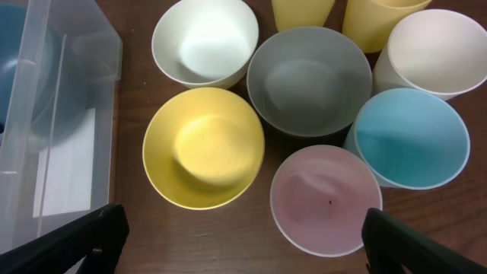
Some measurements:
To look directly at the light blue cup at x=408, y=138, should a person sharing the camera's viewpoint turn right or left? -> Right.
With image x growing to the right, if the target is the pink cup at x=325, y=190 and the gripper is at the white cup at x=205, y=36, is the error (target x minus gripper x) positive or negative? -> Positive.
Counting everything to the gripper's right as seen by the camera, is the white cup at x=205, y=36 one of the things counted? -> No.
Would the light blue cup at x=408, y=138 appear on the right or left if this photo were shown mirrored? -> Left.
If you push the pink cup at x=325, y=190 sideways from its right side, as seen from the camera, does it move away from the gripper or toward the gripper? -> Toward the gripper.
